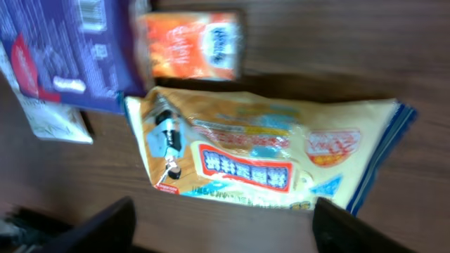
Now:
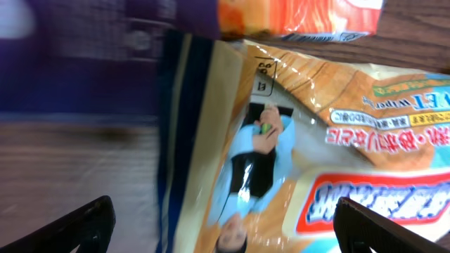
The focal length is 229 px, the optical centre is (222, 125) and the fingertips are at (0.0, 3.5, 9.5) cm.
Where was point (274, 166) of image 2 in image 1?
[180, 138]
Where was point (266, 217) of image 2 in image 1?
[185, 160]
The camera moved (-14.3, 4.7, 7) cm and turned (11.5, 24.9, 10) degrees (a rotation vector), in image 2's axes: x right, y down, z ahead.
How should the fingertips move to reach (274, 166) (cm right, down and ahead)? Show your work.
In image 1: (180, 138)
Lens distortion: small
With the camera's turn undone = (180, 138) rotated by (-11.5, -24.9, -10) degrees = (64, 213)
Shift in x = 64 - 274 = -210 px
Pixels from centre = 64 - 222 = -158 px
Depth = (focal length * move right - pixels from centre * move ahead) / shift = (229 * (-14.3) - (-158) * 7) / (-210) = (-3274.7 - (-1106)) / (-210) = -2168.7 / (-210) = 10.3 cm
Right of the camera = (x - centre x) * depth / focal length = (274 - 222) * 10.3 / 229 = 2.3 cm
Down from the camera = (y - centre y) * depth / focal length = (166 - 125) * 10.3 / 229 = 1.8 cm
From the fingertips = (right, down, depth) - fingertips = (2.3, 1.8, 10.3) - (0.0, 3.5, 9.5) = (2.3, -1.7, 0.8) cm
Between the fingers? maybe
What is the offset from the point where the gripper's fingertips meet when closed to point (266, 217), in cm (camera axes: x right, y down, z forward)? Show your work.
In image 1: (185, 160)
Lens distortion: small
With the camera's turn undone = (185, 160) rotated by (-11.5, -24.9, -10) degrees = (75, 239)
Shift in x = 75 - 266 = -191 px
Pixels from centre = 75 - 222 = -147 px
Depth = (focal length * move right - pixels from centre * move ahead) / shift = (229 * (-14.3) - (-147) * 7) / (-191) = (-3274.7 - (-1029)) / (-191) = -2245.7 / (-191) = 11.8 cm
Right of the camera = (x - centre x) * depth / focal length = (266 - 222) * 11.8 / 229 = 2.3 cm
Down from the camera = (y - centre y) * depth / focal length = (217 - 125) * 11.8 / 229 = 4.7 cm
From the fingertips = (right, down, depth) - fingertips = (2.3, 4.7, 11.8) - (0.0, 3.5, 9.5) = (2.3, 1.2, 2.3) cm
Between the fingers? no
